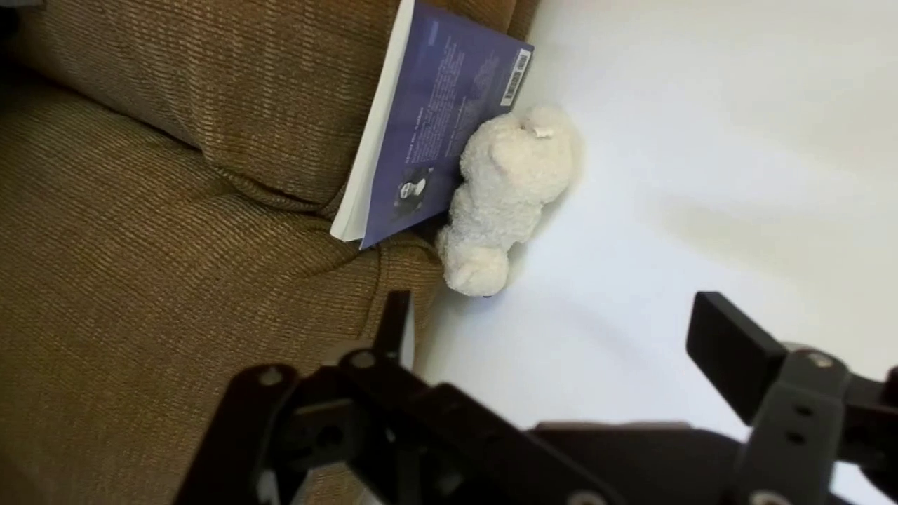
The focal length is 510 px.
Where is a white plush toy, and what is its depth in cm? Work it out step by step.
Location: (519, 149)
Edges: (445, 278), (553, 108)
Span in the image = √((553 − 445)² + (278 − 108)²) = 201 px
Real span ≈ 17.4 cm
Distance from the camera = focal length × real span / span in the image = 510 × 17.4 / 201 = 44.1 cm
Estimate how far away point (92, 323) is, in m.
0.364
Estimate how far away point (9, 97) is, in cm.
41.4
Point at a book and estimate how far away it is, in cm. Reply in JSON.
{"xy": [457, 64], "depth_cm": 35.7}
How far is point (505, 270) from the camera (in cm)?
46.7
